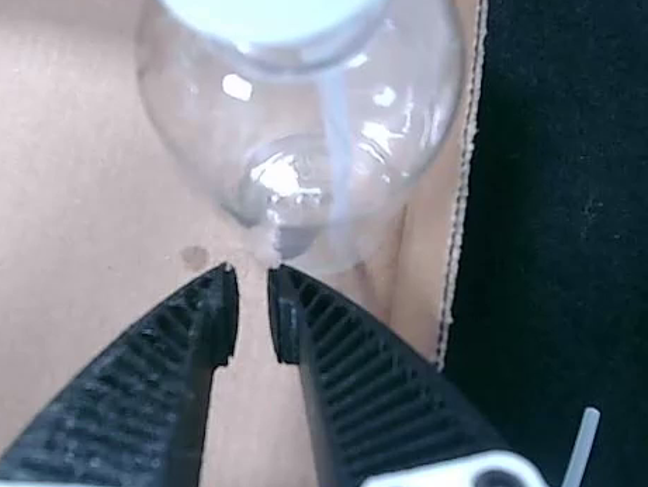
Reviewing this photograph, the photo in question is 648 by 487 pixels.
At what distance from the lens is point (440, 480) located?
8.1cm

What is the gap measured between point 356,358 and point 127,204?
8.4cm

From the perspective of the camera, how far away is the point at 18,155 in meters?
0.163

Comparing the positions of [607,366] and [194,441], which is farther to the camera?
[607,366]

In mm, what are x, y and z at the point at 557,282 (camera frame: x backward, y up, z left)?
(-157, -9, -56)

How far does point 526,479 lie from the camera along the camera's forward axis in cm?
8.2

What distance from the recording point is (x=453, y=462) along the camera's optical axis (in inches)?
3.41

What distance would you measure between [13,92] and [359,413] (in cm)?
13.0

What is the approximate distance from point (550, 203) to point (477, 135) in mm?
24

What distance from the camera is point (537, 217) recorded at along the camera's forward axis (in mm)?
159

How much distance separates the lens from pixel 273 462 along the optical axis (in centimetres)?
15.2

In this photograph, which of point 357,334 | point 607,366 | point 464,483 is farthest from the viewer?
point 607,366

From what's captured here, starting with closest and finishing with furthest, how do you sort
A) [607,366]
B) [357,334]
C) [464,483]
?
1. [464,483]
2. [357,334]
3. [607,366]

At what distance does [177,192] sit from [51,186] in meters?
0.033

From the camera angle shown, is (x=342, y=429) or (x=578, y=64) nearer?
(x=342, y=429)

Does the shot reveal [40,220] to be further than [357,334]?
Yes

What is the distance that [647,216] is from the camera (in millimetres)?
159

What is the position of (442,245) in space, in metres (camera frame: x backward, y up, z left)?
(-0.128, 0.000, -0.023)

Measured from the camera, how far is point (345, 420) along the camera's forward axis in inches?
3.68

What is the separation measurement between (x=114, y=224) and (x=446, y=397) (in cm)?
9.9

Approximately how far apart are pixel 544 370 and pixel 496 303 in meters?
0.019

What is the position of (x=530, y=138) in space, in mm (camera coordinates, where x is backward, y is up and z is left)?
(-162, 27, -52)

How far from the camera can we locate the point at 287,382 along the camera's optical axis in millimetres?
154
